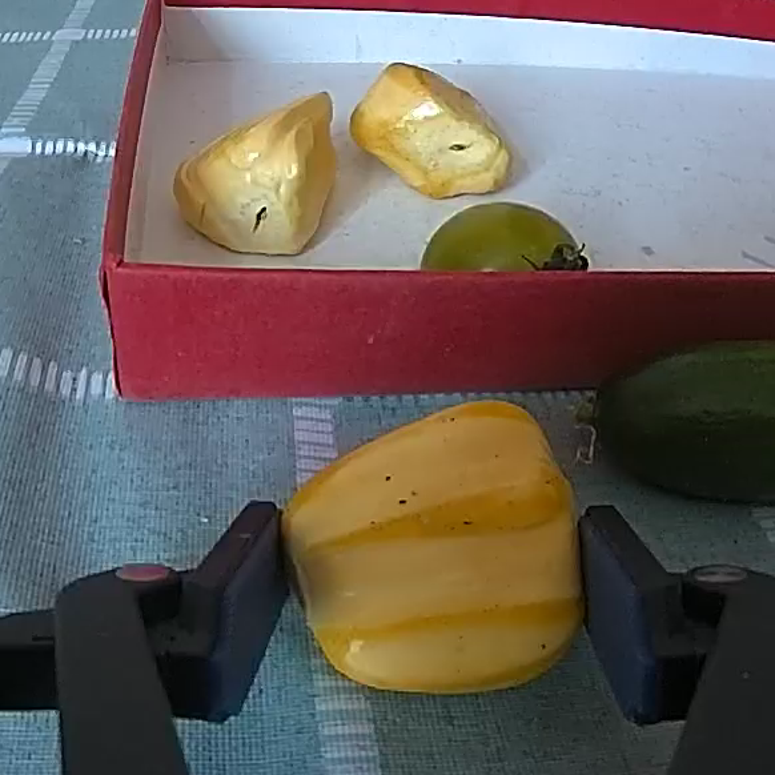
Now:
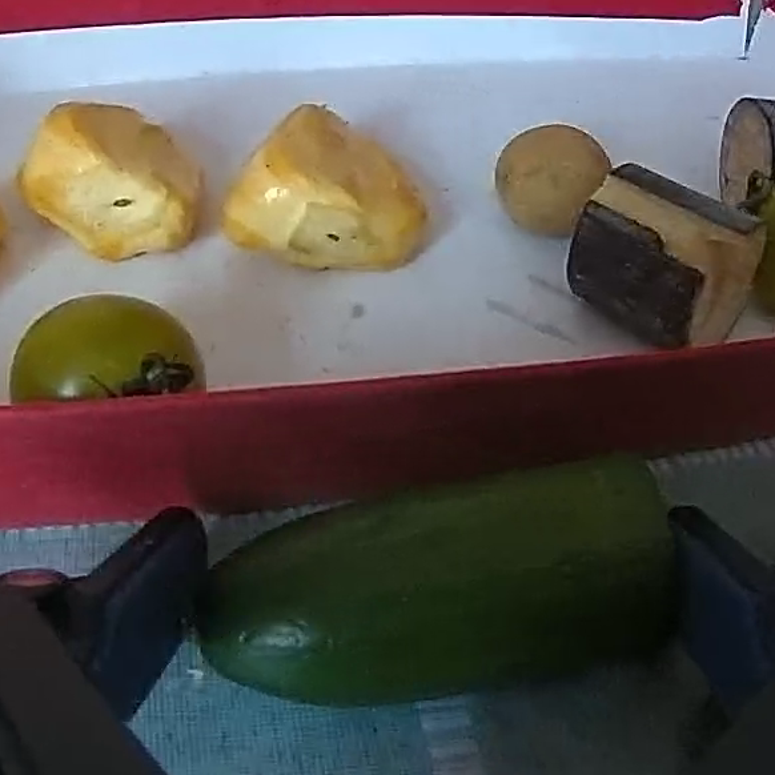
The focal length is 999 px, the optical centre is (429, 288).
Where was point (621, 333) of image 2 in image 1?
out of view
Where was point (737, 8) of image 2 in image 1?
out of view
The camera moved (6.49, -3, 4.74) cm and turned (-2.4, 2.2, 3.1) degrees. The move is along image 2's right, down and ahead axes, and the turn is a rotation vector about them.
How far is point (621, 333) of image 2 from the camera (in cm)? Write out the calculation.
Match in image 1: out of view, so can't triangulate
Depth by eye ≈ 22.7 cm
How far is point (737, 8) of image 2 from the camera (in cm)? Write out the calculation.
Match in image 1: out of view, so can't triangulate
Depth by eye ≈ 35.6 cm
